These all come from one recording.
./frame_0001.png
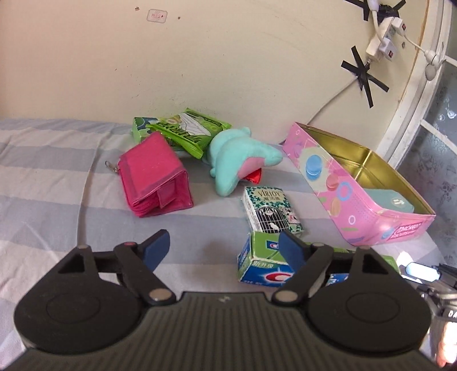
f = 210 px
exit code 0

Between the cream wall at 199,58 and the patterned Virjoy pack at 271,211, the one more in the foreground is the patterned Virjoy pack.
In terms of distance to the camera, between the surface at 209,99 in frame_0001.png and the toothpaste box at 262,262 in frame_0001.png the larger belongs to the surface at 209,99 in frame_0001.png.
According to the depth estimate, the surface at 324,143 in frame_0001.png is 487 millimetres from the camera.
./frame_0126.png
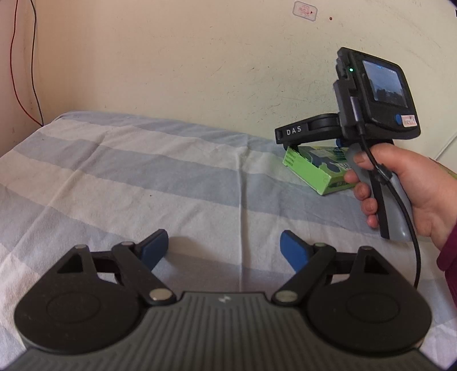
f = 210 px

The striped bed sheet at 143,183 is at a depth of 201 millimetres.
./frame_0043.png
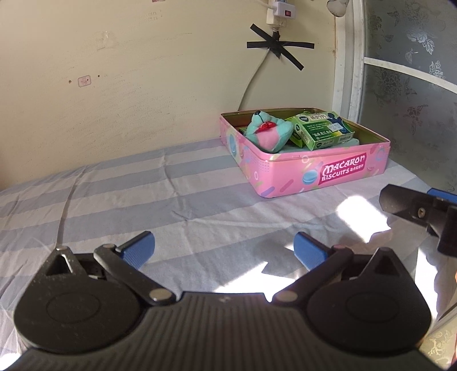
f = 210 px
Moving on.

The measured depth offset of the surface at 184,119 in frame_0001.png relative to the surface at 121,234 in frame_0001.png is 137 millimetres.
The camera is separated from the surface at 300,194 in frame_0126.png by 222 millimetres.
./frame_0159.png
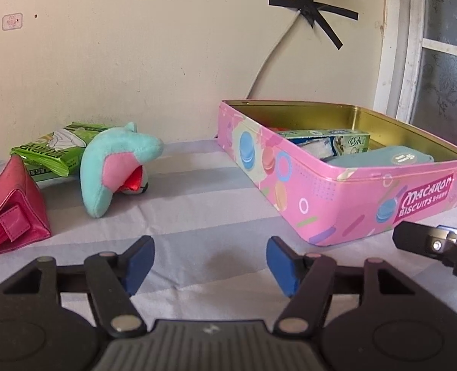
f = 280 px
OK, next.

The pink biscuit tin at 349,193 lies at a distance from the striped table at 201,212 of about 132 millimetres.
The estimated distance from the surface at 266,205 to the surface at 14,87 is 380 millimetres.
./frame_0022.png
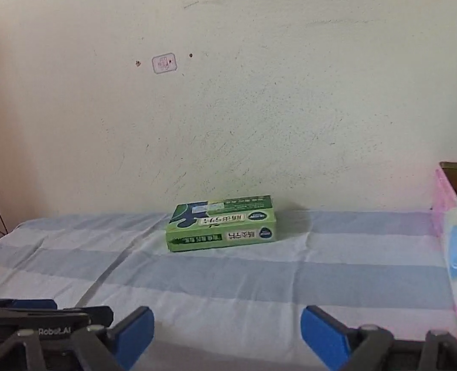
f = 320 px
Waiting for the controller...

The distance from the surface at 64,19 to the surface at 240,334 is 453 millimetres.
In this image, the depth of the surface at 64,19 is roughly 359 millimetres.
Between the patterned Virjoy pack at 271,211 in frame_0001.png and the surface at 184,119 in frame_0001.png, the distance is 191 millimetres.
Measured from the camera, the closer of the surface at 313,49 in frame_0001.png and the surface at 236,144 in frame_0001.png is the surface at 236,144 in frame_0001.png.
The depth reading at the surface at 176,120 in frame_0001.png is 302 millimetres.
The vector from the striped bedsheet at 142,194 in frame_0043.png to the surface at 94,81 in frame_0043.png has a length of 302 millimetres.
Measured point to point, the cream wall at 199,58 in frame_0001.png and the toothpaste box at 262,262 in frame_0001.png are 341 millimetres apart.
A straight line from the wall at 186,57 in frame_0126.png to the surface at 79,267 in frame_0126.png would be 295 millimetres long.
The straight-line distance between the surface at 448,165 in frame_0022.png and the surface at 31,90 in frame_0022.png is 589 millimetres.
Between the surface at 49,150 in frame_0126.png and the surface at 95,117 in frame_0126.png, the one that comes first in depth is the surface at 49,150 in frame_0126.png.
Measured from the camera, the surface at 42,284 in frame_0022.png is 366 millimetres away.
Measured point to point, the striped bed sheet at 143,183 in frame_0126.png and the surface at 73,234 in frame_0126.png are 87 millimetres apart.
